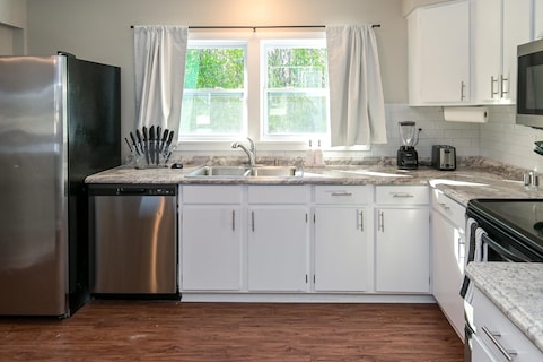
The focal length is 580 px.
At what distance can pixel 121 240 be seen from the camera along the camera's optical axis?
402cm

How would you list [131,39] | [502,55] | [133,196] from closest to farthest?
[502,55]
[133,196]
[131,39]

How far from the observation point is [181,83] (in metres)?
4.64

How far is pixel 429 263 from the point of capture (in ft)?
12.9

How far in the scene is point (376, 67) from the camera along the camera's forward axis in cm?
453

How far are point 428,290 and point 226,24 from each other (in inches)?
101

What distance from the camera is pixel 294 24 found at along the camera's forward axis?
464cm

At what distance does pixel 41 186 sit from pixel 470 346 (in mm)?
2672

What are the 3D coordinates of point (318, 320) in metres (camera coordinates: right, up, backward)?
(0.31, -0.90, -3.71)

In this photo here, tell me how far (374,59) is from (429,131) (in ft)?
2.36

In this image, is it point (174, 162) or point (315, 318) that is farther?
point (174, 162)

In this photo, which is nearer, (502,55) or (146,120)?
(502,55)

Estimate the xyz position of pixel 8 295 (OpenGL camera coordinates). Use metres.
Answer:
(-1.66, -0.73, -3.73)

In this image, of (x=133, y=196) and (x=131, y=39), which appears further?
(x=131, y=39)

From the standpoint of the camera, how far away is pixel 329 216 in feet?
13.0

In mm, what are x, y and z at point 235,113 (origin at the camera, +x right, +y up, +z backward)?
(-292, 545, -4773)

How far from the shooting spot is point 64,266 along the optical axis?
148 inches

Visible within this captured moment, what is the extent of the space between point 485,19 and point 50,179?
2.90m

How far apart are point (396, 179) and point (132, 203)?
1802 millimetres

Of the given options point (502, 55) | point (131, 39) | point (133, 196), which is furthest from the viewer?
point (131, 39)

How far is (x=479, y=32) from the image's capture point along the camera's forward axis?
3784mm

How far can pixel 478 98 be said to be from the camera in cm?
380

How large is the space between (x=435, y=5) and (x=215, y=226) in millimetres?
2166
